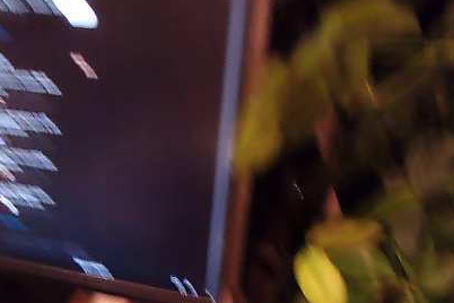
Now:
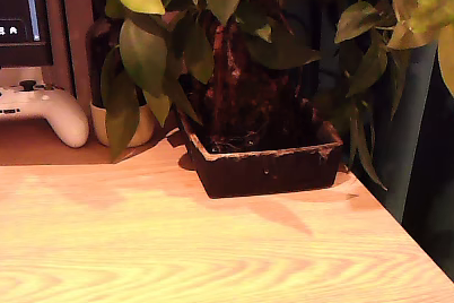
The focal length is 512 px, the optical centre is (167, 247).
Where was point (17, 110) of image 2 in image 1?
hidden
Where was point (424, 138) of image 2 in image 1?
out of view
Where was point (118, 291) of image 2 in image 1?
out of view
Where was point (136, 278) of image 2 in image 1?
out of view
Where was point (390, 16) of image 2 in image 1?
out of view
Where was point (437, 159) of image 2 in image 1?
out of view
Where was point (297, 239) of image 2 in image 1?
out of view
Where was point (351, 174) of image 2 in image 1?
out of view
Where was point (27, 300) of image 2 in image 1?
out of view
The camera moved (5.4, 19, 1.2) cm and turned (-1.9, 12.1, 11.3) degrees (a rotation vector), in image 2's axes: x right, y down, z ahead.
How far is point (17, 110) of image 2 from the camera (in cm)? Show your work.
In image 1: hidden, so can't triangulate
Depth by eye ≈ 54.5 cm
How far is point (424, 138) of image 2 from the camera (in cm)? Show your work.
In image 1: out of view, so can't triangulate
Depth by eye ≈ 59.4 cm
